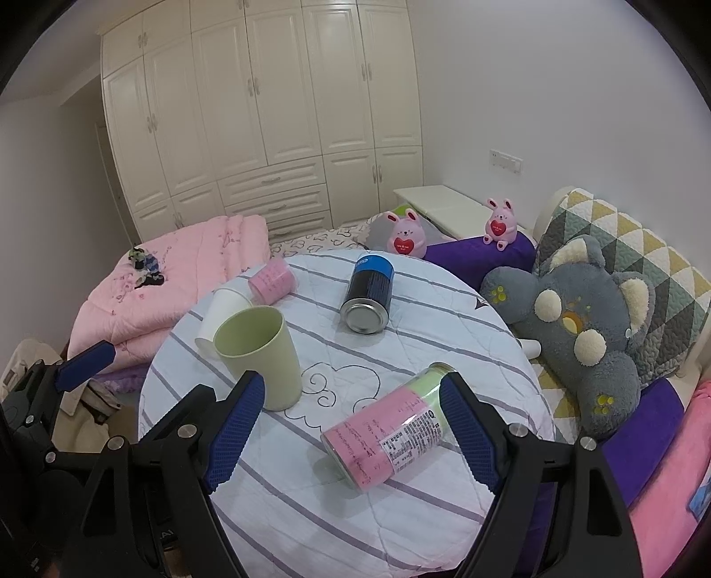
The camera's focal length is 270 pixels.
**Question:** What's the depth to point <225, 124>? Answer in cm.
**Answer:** Somewhere near 144.0 centimetres.

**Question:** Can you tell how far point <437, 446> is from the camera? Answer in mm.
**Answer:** Maybe 235 millimetres.

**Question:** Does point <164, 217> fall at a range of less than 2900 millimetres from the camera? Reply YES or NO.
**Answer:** YES

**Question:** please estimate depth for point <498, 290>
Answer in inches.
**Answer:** I'd estimate 29.0 inches.

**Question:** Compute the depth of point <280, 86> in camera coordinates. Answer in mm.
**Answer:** Estimated at 1376 millimetres.

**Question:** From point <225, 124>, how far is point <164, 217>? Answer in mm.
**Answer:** It's about 839 millimetres.

